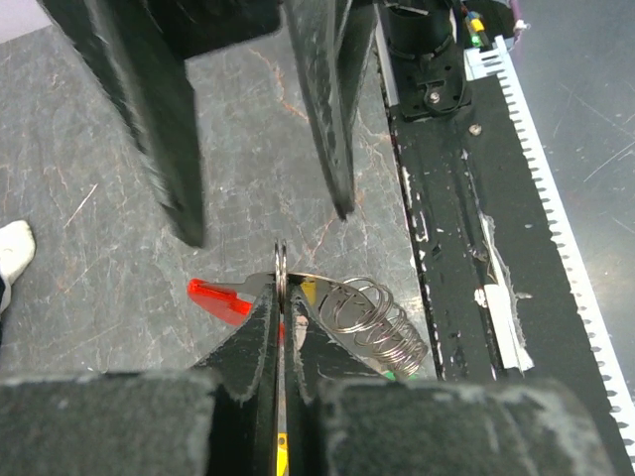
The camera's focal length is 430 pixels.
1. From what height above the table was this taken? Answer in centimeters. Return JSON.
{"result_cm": 39}
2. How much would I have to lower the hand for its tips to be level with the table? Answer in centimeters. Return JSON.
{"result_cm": 25}
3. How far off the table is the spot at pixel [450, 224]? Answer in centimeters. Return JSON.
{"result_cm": 0}
